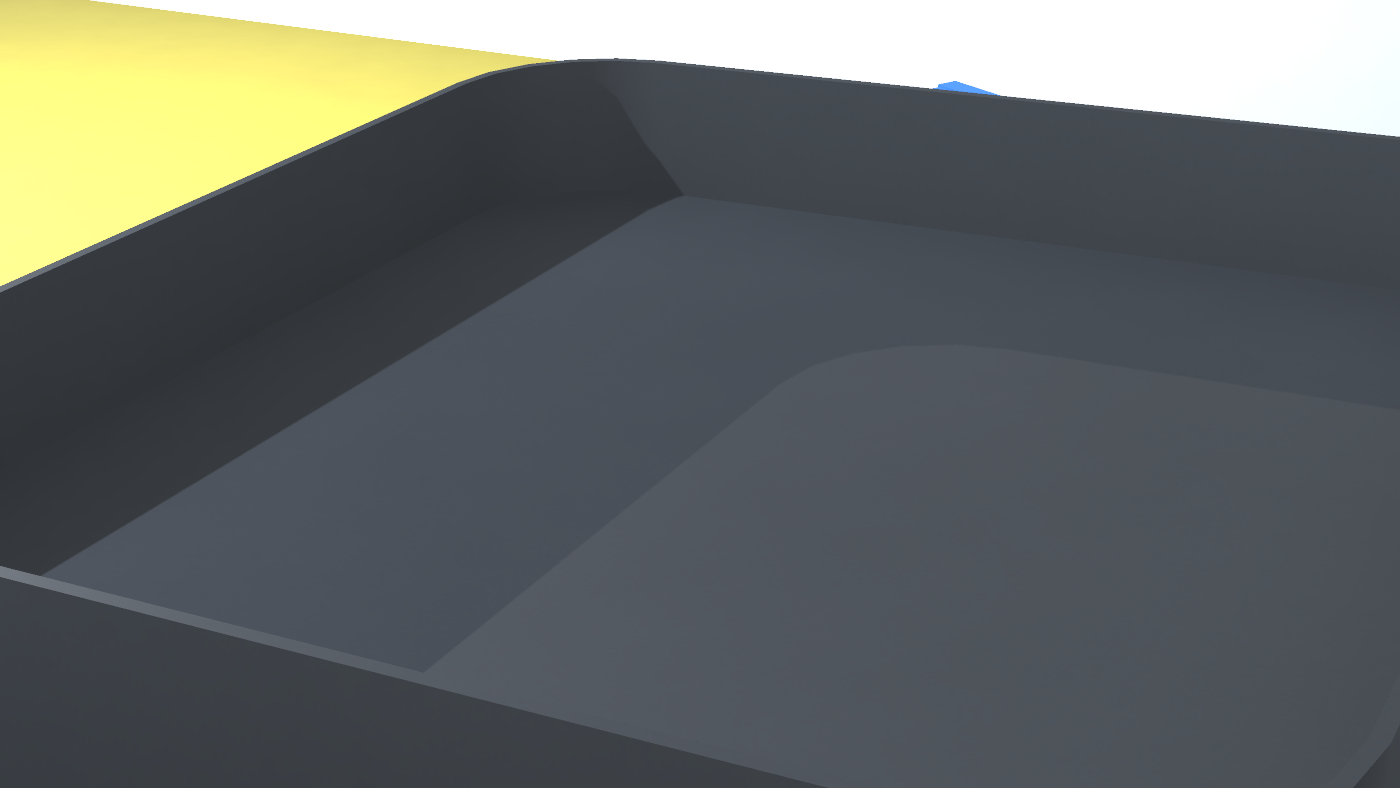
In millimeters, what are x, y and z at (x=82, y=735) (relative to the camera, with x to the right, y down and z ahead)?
(-71, 39, 258)

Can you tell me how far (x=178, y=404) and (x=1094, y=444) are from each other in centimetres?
14.8

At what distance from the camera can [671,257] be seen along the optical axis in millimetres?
430

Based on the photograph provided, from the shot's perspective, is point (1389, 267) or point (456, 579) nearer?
point (456, 579)

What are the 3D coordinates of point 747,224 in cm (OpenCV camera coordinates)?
(0.9, -3.4, 44.7)

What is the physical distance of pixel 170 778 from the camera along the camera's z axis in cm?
25.4

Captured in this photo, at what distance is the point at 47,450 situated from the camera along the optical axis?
0.356 m

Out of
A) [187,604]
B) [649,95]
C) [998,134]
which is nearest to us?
[187,604]

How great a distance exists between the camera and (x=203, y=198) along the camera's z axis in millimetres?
383

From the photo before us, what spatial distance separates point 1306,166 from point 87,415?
0.703 ft

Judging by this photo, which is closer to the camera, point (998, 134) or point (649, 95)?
point (998, 134)

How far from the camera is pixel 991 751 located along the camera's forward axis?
0.266 meters

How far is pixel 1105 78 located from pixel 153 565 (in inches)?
92.25

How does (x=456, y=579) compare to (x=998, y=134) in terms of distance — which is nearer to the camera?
(x=456, y=579)

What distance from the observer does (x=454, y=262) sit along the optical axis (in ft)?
1.416

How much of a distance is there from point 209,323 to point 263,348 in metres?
0.011

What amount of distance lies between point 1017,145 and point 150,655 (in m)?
0.228

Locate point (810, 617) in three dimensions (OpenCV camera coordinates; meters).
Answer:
(0.015, 0.029, 0.297)

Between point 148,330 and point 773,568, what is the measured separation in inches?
4.90

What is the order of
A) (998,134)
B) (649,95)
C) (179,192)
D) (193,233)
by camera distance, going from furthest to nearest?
(179,192), (649,95), (998,134), (193,233)

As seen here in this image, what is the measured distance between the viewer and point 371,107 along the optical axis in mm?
2780

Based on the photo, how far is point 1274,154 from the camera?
0.404m

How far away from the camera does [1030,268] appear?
16.48 inches
